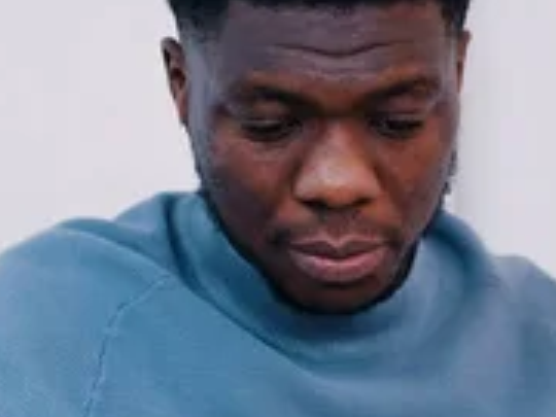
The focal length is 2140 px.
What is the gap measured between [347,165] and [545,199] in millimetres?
925

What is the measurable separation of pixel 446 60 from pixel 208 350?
0.90 feet

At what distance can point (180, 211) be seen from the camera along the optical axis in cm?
167

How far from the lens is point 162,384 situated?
1562mm

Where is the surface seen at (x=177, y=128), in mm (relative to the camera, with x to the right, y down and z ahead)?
(-104, -84, 2255)

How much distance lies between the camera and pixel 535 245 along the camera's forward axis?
2.38m

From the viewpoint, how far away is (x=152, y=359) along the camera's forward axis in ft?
5.15

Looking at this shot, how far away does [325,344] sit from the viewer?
1612 mm

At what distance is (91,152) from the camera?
7.30 feet

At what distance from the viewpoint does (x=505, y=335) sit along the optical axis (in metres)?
1.72

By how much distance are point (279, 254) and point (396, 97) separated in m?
0.14

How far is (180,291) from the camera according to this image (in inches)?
63.0

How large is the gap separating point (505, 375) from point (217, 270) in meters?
0.25

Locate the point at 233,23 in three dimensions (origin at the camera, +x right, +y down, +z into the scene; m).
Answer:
(-0.03, -0.13, 1.51)

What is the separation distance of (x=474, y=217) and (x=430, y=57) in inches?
36.3

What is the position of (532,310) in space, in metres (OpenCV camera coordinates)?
(0.21, 0.08, 1.76)

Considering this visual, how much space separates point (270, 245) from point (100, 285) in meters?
0.14

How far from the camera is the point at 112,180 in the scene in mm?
2231
